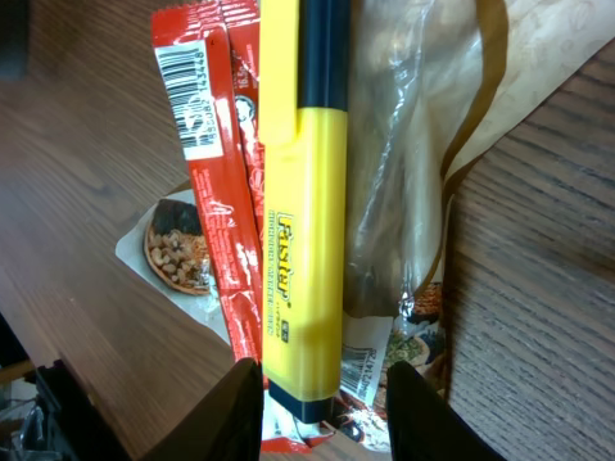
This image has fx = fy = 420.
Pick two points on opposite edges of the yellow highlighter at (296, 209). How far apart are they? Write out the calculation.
Actual size ≈ 2.1 cm
Edge pixels: (264, 209), (343, 211)
Size in the image = sqrt((343 - 264)^2 + (211 - 209)^2) = 79 px
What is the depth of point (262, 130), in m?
0.102
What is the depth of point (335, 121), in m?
0.100
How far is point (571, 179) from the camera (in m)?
0.112
